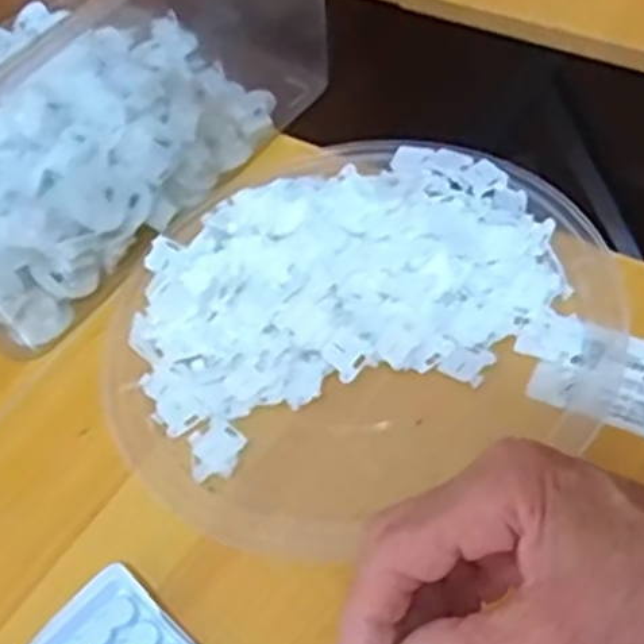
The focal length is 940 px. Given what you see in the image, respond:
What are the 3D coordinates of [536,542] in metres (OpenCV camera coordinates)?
(0.061, 0.062, 0.261)

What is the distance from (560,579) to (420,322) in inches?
7.45

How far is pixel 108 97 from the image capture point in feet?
1.587

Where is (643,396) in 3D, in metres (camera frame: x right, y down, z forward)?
(0.139, 0.032, 0.399)

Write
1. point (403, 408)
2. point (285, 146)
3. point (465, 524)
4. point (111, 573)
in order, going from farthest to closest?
point (285, 146) > point (403, 408) > point (111, 573) > point (465, 524)

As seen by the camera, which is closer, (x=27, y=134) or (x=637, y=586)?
(x=637, y=586)

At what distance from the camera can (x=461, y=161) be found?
481 mm

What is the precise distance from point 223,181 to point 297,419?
16.4cm

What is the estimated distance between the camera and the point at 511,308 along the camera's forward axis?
42.8 cm

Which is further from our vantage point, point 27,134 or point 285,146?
point 285,146

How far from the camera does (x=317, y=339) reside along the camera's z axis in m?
0.432

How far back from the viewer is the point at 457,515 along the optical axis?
0.887ft

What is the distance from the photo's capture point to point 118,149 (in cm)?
47.8

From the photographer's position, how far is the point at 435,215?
0.455 meters

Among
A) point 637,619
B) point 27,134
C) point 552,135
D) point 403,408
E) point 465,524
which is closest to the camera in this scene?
point 637,619

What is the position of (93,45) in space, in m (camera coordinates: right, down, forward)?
(-0.134, -0.163, 0.581)

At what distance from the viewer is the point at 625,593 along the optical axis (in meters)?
0.244

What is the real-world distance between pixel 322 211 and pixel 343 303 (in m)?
0.056

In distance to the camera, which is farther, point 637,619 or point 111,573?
point 111,573

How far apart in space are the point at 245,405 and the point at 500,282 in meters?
0.130

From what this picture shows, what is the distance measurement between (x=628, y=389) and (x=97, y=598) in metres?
0.237

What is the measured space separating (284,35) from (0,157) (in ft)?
0.671

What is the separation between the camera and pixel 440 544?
271 mm
